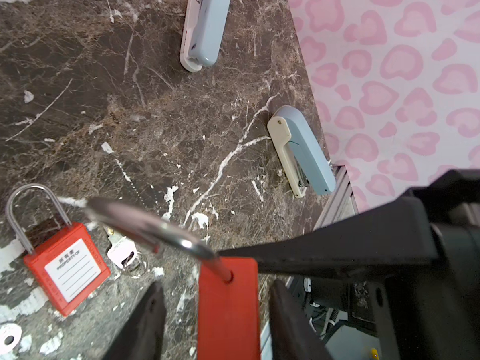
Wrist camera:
What is the longest dimension of the red padlock at (66, 265)?
Approximately 8.7 centimeters.
For this image, determine the depth of the key at (2, 335).
Roughly 17.3 centimeters from the viewpoint.
